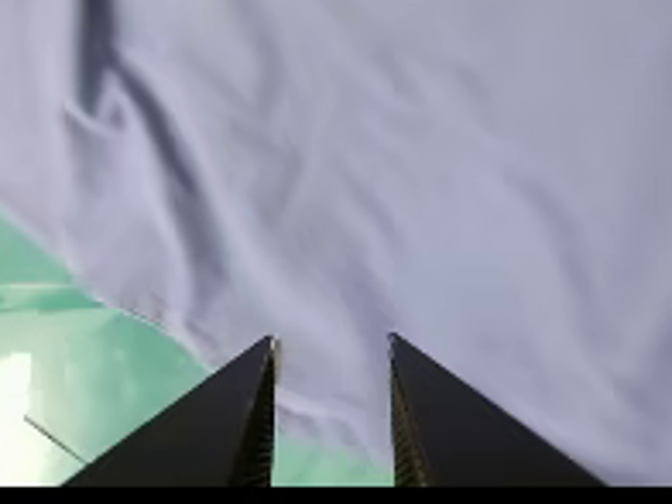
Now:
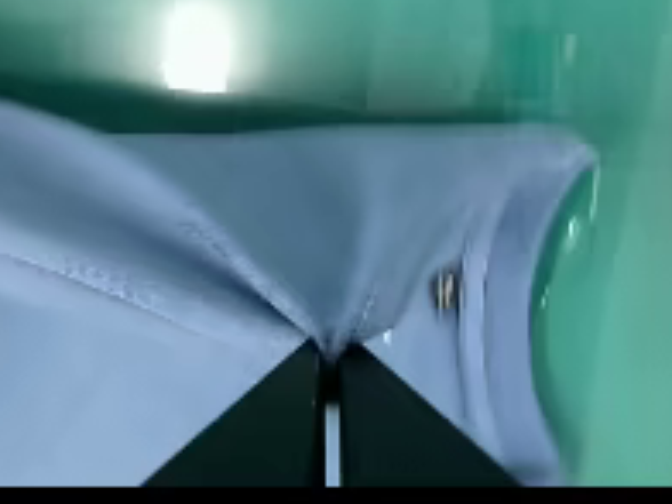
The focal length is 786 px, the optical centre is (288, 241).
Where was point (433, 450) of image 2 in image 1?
on the gripper
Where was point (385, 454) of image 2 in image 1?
on the gripper
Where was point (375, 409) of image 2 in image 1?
on the gripper
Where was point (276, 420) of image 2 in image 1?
on the gripper
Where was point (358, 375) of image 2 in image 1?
on the gripper
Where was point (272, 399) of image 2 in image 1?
on the gripper
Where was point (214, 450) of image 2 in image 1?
on the gripper
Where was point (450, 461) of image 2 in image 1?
on the gripper
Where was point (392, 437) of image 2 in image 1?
on the gripper
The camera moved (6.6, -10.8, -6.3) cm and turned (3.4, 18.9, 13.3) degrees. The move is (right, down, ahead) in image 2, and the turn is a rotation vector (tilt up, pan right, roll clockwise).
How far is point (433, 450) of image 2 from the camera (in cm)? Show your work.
Match in image 1: it moves with the camera, so can't triangulate
Estimated depth ≈ 11.3 cm
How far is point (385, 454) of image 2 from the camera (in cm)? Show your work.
Match in image 1: it moves with the camera, so can't triangulate
Estimated depth ≈ 11.3 cm
